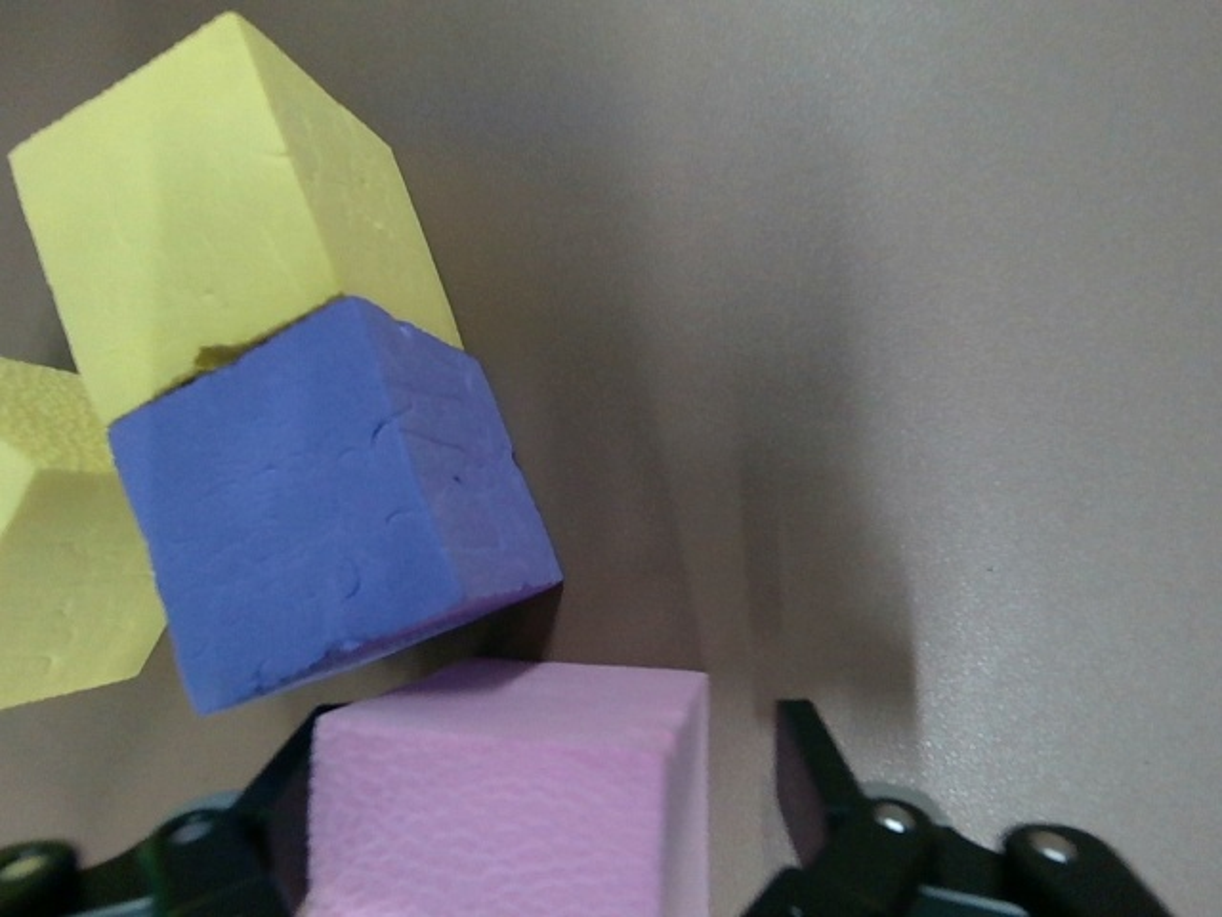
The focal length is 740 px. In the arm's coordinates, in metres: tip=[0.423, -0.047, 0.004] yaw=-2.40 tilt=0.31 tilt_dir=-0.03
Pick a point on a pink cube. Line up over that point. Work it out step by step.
Pink cube: pixel (505, 789)
Where the gripper would land: (567, 730)
Gap right in the image ≈ 0.003 m
Gap up in the image ≈ 0.004 m
Image right, in the arm's axes = (cos(yaw), sin(yaw)) = (cos(-2.40), sin(-2.40)) = (-0.737, -0.675)
Image up, in the arm's axes = (-sin(yaw), cos(yaw)) = (0.675, -0.737)
Move = gap right × image right + gap up × image up = 0.003 × (-0.737, -0.675) + 0.004 × (0.675, -0.737) = (0.000, -0.005) m
Target = tip + move = (0.423, -0.047) + (0.000, -0.005) = (0.423, -0.052) m
Length of the move = √(0.000² + (-0.005)²) = 0.005 m
Lined up to begin with (within 0.02 m)? 0.005 < 0.02, so yes
